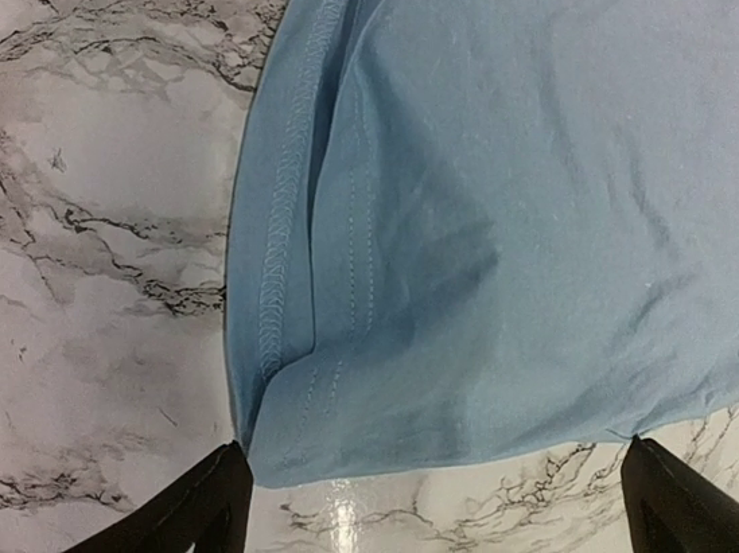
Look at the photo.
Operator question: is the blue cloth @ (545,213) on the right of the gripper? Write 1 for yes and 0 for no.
1
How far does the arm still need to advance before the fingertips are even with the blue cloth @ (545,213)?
Estimated 0.104 m.
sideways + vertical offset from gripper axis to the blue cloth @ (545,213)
It's 0.044 m to the right and 0.022 m up in the gripper's frame.
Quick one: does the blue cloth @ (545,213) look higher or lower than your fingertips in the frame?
In the frame, the blue cloth @ (545,213) appears higher than the fingertips.
